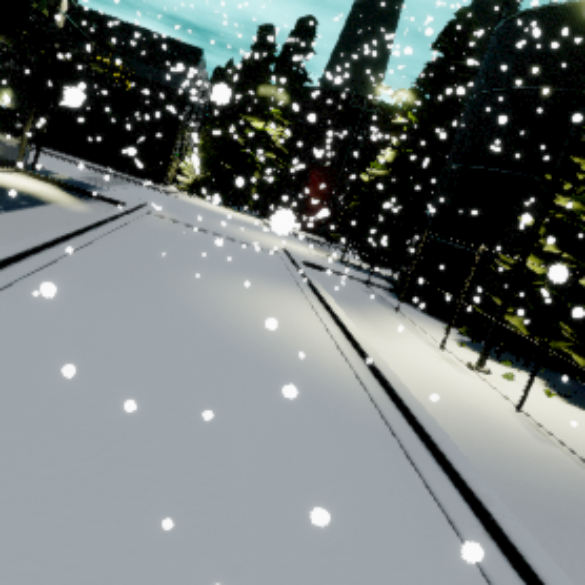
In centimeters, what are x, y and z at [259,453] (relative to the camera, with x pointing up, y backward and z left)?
(-191, -780, 39)

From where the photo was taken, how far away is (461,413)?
13.1 meters

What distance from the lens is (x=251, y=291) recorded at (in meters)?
19.2

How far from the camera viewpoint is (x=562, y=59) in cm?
2453

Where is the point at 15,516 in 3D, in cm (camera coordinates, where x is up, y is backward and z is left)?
(-171, -494, 210)

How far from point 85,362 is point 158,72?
1883 inches

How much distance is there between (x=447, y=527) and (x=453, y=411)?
19.1ft

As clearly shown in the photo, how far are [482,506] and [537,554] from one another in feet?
3.54

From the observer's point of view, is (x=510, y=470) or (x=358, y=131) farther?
(x=358, y=131)

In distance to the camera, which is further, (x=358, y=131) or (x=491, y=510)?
(x=358, y=131)

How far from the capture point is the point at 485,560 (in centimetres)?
684

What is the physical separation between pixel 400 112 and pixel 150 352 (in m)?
50.2

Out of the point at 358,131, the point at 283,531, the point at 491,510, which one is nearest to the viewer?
the point at 283,531

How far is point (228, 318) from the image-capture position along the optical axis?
14555 millimetres

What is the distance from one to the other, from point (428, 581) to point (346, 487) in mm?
1713

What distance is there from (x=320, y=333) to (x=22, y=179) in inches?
648

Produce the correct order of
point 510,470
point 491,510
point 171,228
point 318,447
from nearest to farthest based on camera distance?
point 491,510 < point 318,447 < point 510,470 < point 171,228

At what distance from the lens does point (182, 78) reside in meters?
52.6

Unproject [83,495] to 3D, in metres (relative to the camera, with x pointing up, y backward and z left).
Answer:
(-1.74, -5.58, 1.79)

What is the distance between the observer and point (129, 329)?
11.1m

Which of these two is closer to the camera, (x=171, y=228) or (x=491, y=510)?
(x=491, y=510)

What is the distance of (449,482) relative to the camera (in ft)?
28.7

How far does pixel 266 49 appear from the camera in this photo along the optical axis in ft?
201
